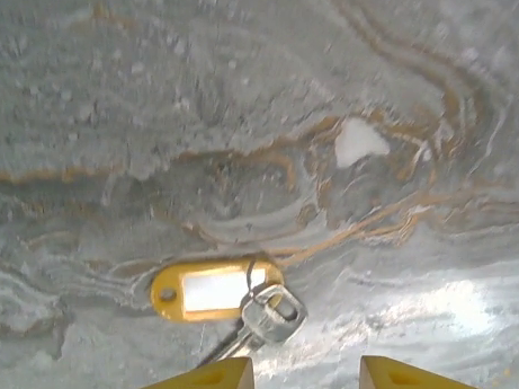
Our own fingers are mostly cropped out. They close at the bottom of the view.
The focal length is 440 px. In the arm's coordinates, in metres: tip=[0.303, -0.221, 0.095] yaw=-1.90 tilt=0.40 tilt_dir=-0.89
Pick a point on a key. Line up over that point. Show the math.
Key: at (267, 325)
Where the gripper would land: (260, 287)
Error right in the picture ≈ 0.003 m
Error up in the picture ≈ -0.016 m
Picture right, in the arm's axes = (cos(yaw), sin(yaw)) = (cos(-1.90), sin(-1.90)) = (-0.323, -0.946)
Picture up, in the arm's axes = (-sin(yaw), cos(yaw)) = (0.946, -0.323)
Move = error right · picture right + error up · picture up = 0.003 · (-0.323, -0.946) + (-0.016) · (0.946, -0.323) = (-0.016, 0.002) m
New position = tip + move = (0.303, -0.221) + (-0.016, 0.002) = (0.287, -0.219) m
Distance to move = √((-0.016)² + 0.002²) = 0.016 m
Already lined up (within 0.02 m)? 0.016 < 0.02, so yes
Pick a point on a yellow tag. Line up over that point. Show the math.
Yellow tag: at (207, 289)
Where the gripper would land: (260, 287)
Error right in the picture ≈ -0.019 m
Error up in the picture ≈ 0.000 m
Picture right, in the arm's axes = (cos(yaw), sin(yaw)) = (cos(-1.90), sin(-1.90)) = (-0.323, -0.946)
Picture up, in the arm's axes = (-sin(yaw), cos(yaw)) = (0.946, -0.323)
Move = error right · picture right + error up · picture up = -0.019 · (-0.323, -0.946) + 0.000 · (0.946, -0.323) = (0.006, 0.018) m
New position = tip + move = (0.303, -0.221) + (0.006, 0.018) = (0.309, -0.203) m
Distance to move = √(0.006² + 0.018²) = 0.019 m
Already lined up (within 0.02 m)? 0.019 < 0.02, so yes
